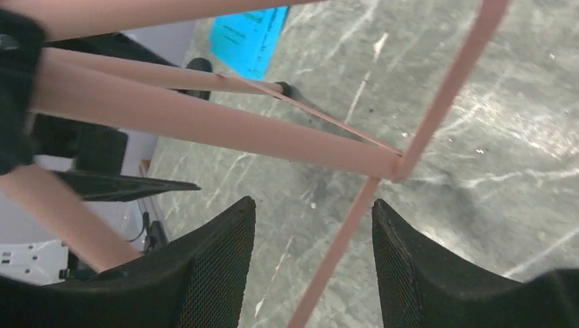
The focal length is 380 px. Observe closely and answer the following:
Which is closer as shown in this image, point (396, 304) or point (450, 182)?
point (396, 304)

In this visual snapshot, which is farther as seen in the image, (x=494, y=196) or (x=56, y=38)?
(x=494, y=196)

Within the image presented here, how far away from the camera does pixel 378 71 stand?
32.7 cm

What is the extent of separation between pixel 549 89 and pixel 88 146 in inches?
12.98

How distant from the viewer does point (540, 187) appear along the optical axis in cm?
20.7

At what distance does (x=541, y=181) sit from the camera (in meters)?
0.21

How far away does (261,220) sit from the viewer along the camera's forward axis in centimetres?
44.6

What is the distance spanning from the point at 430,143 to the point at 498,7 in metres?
0.15

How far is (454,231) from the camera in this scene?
24.9 centimetres

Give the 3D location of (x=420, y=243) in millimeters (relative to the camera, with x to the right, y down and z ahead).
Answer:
(33, 20, 94)

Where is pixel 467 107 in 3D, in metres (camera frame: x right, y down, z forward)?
(0.124, -0.039, 0.253)

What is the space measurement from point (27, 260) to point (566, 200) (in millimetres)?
606

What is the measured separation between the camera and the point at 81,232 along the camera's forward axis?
0.450 feet

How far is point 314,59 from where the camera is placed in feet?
1.34

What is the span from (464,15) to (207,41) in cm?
50.1

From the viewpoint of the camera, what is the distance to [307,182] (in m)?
0.39
